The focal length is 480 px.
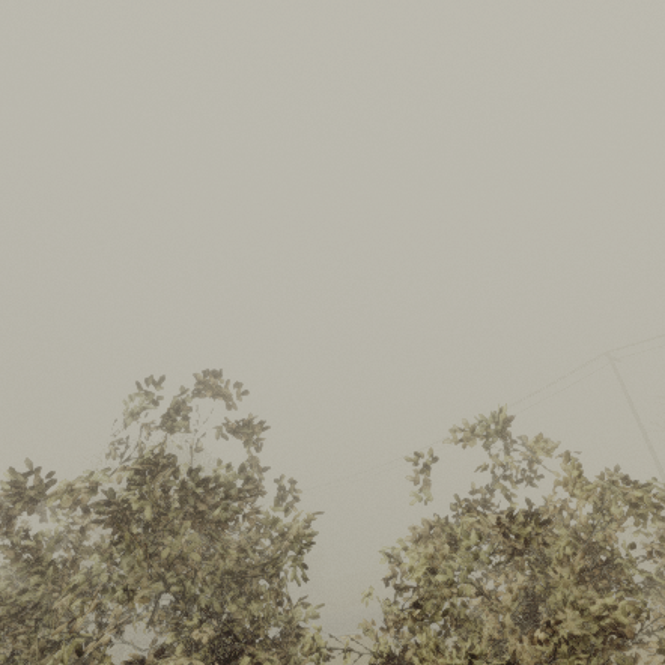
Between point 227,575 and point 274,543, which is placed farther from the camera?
point 274,543

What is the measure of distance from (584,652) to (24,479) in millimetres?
6257

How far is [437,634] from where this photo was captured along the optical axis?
4.88 metres

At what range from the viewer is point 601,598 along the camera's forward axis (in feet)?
13.8

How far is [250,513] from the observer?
580 centimetres

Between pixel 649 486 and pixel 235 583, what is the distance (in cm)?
504

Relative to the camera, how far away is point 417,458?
6.01m

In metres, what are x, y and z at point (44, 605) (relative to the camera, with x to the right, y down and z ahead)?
(-3.74, 3.59, 5.80)

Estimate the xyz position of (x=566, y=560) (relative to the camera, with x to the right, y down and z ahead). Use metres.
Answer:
(2.19, 2.18, 4.31)

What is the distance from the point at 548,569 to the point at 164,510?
4.35 metres

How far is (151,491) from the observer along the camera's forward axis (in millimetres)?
5420

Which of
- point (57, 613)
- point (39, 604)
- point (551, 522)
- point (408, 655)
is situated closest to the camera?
point (551, 522)

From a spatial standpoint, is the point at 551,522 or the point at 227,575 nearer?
the point at 551,522

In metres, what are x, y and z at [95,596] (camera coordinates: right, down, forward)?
(-2.17, 2.45, 4.10)

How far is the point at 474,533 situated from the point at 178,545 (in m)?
3.39

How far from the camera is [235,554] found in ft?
19.0

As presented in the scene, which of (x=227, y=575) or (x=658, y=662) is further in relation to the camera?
(x=227, y=575)

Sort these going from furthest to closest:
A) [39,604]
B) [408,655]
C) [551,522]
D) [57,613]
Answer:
[39,604] → [57,613] → [408,655] → [551,522]

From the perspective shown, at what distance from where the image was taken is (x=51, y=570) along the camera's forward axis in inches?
220

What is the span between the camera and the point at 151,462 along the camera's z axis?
17.7ft

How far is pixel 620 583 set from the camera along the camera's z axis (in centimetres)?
487

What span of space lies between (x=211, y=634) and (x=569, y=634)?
338 centimetres
